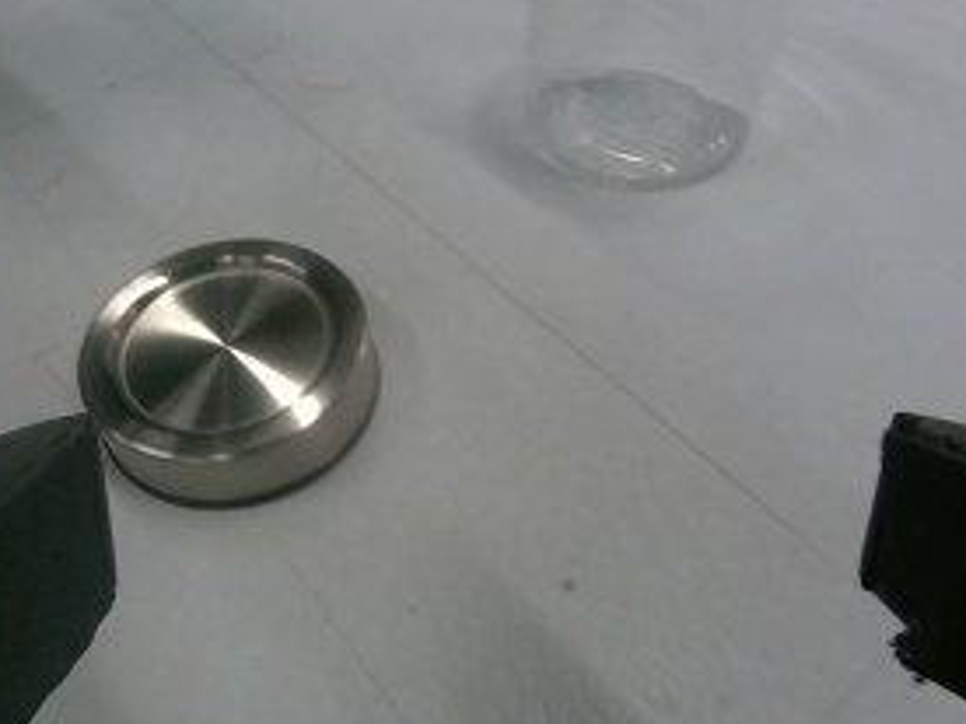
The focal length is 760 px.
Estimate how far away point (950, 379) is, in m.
0.19
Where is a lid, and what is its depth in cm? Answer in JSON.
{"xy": [232, 368], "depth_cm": 18.3}
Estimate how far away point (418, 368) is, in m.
0.20
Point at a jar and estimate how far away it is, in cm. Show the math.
Position in the image: (645, 96)
Edges: (530, 82), (764, 82)
Size in the image = 764 - 530 = 234 px
Actual size ≈ 8.4 cm
Distance = focal length × actual size / size in the image = 760 × 8.4 / 234 = 27.3 cm
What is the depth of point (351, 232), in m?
0.24
